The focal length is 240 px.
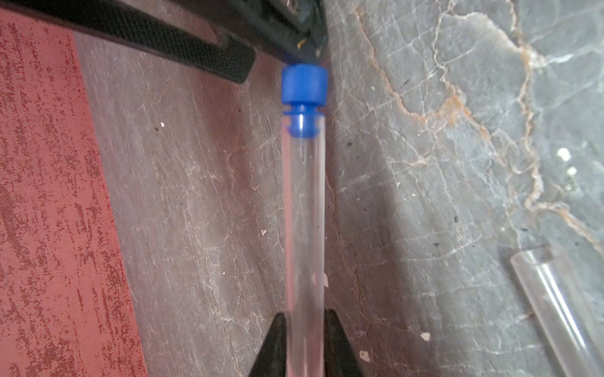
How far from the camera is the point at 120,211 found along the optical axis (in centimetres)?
42.1

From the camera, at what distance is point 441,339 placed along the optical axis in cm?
11.7

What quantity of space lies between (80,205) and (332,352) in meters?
0.557

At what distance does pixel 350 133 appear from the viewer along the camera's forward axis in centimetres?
13.2

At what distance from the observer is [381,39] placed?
0.115 metres

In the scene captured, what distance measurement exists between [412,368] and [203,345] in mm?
259

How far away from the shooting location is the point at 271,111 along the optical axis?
0.547 feet

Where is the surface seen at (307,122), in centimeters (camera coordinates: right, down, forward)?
(0.2, -2.0, 7.8)

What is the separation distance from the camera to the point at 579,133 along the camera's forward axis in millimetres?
79

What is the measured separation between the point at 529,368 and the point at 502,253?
46mm

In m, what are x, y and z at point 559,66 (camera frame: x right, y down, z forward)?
(0.089, -0.039, 0.080)

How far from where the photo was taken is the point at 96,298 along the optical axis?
0.446m

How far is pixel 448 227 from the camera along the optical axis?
0.108 m

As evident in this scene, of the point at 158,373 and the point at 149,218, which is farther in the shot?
the point at 158,373

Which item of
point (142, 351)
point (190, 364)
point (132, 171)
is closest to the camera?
point (190, 364)

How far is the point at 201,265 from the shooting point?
0.264 metres

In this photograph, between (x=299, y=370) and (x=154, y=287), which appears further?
(x=154, y=287)

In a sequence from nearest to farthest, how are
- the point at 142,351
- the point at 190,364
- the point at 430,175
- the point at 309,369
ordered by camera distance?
1. the point at 309,369
2. the point at 430,175
3. the point at 190,364
4. the point at 142,351

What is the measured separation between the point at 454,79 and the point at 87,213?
0.587 metres

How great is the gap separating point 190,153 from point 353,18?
192 millimetres

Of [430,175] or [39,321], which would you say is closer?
[430,175]

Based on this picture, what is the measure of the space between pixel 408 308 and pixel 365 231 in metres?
0.043

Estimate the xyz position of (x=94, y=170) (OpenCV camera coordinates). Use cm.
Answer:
(-39.8, -3.3, 46.4)
